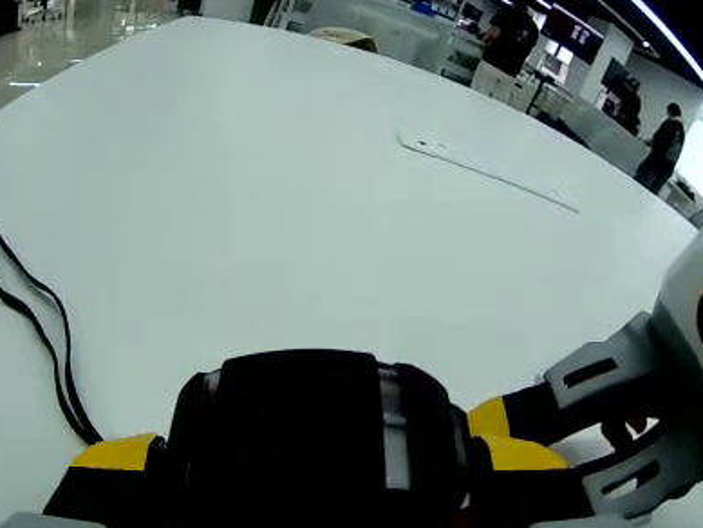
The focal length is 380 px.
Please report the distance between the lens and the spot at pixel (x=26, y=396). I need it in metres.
0.111 metres
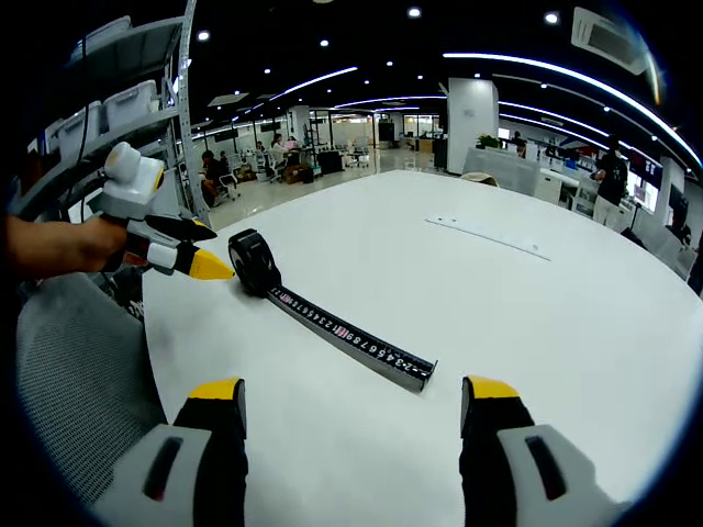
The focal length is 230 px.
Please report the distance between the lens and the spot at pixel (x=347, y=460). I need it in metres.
0.137 metres
